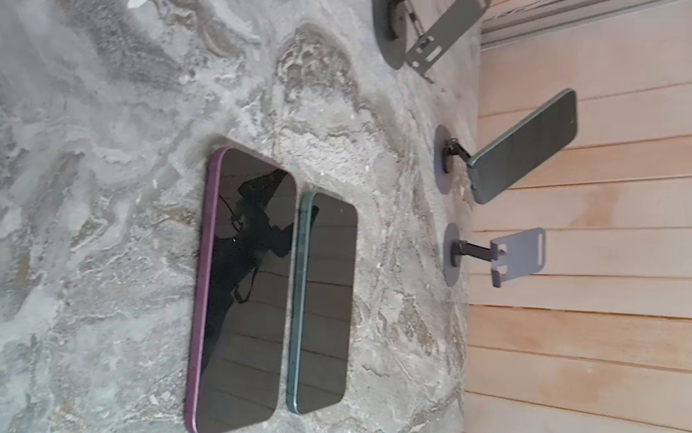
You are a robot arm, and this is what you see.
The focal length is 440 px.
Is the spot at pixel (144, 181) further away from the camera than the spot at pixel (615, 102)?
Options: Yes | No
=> No
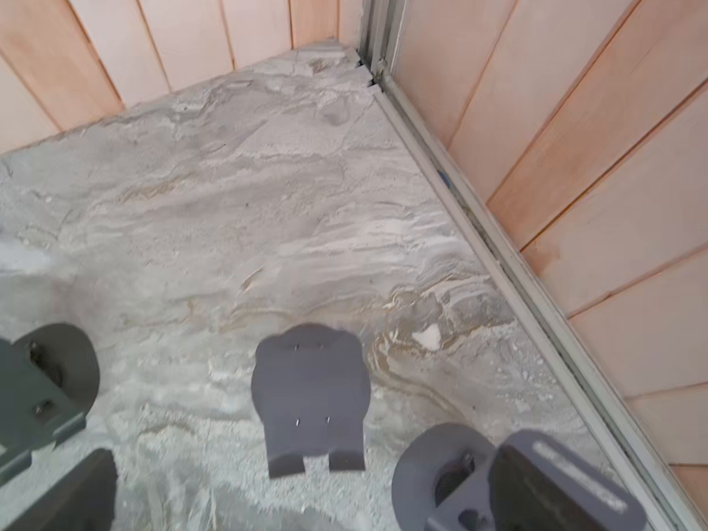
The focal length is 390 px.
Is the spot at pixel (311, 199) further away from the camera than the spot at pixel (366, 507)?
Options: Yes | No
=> Yes
